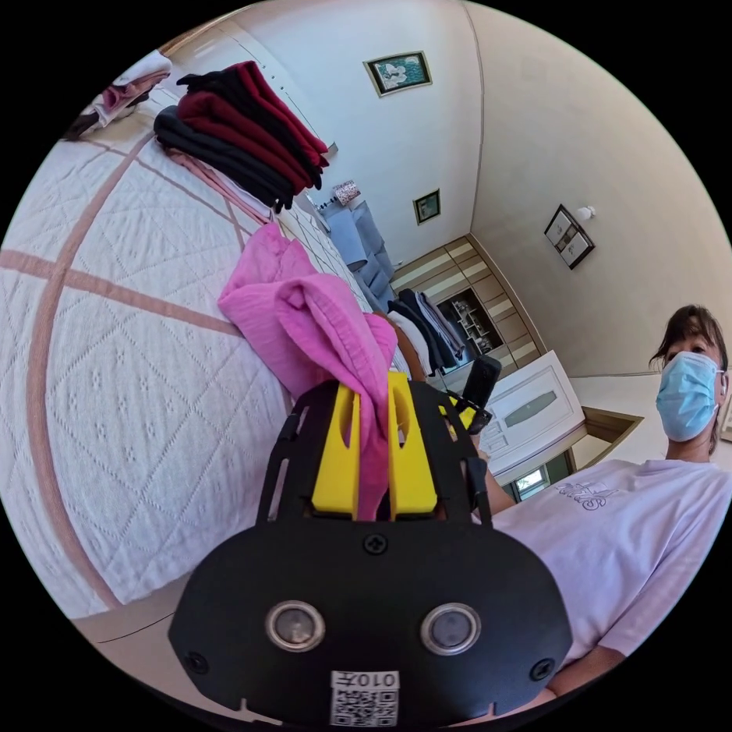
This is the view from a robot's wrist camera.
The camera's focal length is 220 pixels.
Are the camera and the spot at pixel <245, 292> separated by more than 100 millimetres? Answer yes or no.
Yes
what is distance of the spot at pixel <501, 346> to the camera
Report lengths in mm.
Estimated at 3755 millimetres.
distance camera the spot at pixel <430, 442>
Report lengths in mm.
It's roughly 80 millimetres from the lens.
How far apart, point to point, are the spot at pixel <430, 442> and the spot at pixel <555, 435>? Report lengths in mm.
About 2869 millimetres apart.
Say how far the spot at pixel <501, 346> is from the spot at pixel <245, 292>. Report lengths in mm.
~4518 millimetres
Tell me how far into the scene the spot at pixel <294, 506> sits, measured from the camera. Report lengths in mm.
Somewhere near 58 millimetres.
